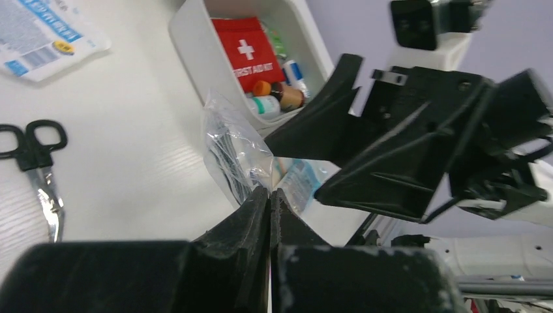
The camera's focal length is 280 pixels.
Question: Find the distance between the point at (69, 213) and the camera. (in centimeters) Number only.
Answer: 27.8

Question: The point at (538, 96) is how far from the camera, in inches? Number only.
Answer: 8.0

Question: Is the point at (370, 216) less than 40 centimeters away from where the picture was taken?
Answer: nope

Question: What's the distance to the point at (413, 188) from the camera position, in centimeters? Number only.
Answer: 18.8

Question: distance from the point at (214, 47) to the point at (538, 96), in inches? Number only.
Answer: 13.5

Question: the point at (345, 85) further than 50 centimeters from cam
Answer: nope

